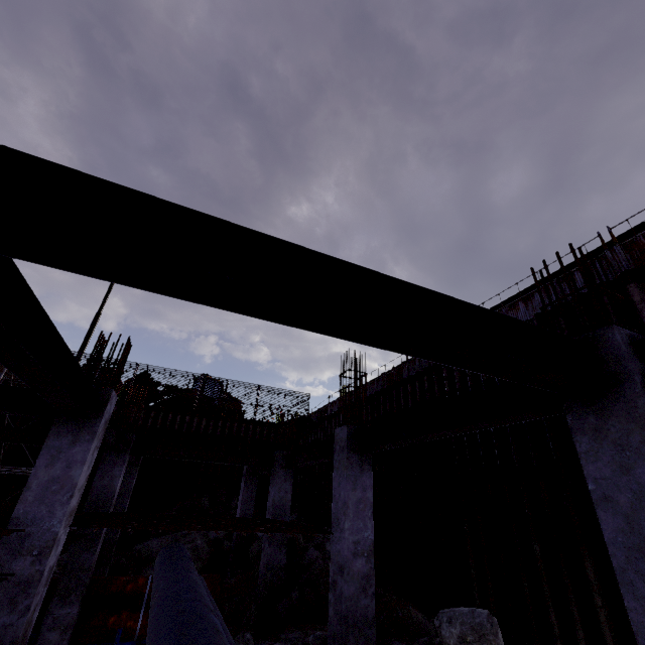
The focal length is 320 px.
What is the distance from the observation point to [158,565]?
5.85 meters

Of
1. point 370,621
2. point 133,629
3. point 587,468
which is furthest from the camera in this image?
point 133,629

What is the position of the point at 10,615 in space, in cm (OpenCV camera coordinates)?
(-382, 359, 395)

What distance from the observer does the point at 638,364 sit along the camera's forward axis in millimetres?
2686

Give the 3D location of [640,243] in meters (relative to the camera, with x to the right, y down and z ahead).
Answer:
(8.74, -2.18, 8.87)

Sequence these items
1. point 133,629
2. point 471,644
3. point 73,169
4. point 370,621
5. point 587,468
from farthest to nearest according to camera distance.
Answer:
point 133,629 > point 370,621 > point 471,644 > point 587,468 > point 73,169

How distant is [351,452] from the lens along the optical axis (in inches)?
261

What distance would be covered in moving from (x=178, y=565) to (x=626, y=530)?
222 inches

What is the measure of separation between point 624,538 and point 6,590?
6.63 m

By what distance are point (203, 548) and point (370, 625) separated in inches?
464

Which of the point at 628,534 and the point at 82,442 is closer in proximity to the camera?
the point at 628,534

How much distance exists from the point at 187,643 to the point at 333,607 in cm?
435

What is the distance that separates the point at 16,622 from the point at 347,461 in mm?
5032

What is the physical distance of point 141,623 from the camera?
840 cm

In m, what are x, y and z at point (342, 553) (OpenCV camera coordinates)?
(0.36, 4.18, 5.83)

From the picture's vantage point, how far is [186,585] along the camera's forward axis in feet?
12.9

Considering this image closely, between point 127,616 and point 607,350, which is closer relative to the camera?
point 607,350

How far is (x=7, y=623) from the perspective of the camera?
392 cm

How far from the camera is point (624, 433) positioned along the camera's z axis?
2.55 metres

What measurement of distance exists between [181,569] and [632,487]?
5.50 m

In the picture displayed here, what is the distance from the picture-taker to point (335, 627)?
5.49 meters

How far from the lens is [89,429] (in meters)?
5.05

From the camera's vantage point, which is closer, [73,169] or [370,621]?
[73,169]
